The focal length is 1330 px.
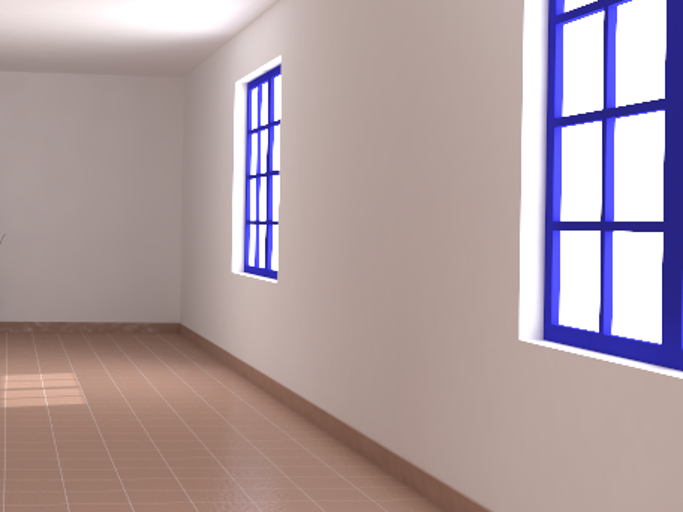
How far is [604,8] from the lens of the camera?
4.07 metres

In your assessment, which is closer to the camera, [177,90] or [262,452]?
[262,452]

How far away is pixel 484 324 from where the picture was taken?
4.78 m

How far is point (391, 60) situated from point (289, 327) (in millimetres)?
2453

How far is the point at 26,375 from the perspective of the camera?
29.8 feet

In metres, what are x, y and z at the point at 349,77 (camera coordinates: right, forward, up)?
(0.04, 6.65, 0.89)

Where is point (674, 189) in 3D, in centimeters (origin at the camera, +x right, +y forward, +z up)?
(88, 365, 18)

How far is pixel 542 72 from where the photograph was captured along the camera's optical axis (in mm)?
4469

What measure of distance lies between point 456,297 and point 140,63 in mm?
7277

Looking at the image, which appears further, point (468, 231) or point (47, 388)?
point (47, 388)

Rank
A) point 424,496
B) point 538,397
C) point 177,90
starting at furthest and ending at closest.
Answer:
point 177,90
point 424,496
point 538,397

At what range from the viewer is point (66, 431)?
669 cm

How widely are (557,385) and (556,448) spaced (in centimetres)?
19

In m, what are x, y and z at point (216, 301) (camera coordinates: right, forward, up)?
(-1.01, 10.69, -0.37)

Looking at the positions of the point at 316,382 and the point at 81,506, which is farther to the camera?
the point at 316,382

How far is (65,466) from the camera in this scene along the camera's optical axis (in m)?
5.76

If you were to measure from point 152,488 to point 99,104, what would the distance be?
25.8ft

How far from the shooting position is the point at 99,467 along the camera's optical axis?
575 centimetres

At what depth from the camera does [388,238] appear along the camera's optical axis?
595 centimetres

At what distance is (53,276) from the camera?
496 inches

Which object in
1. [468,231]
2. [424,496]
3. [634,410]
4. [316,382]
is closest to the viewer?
[634,410]

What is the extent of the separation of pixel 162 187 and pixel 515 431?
875 centimetres

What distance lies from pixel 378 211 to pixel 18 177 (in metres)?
7.17
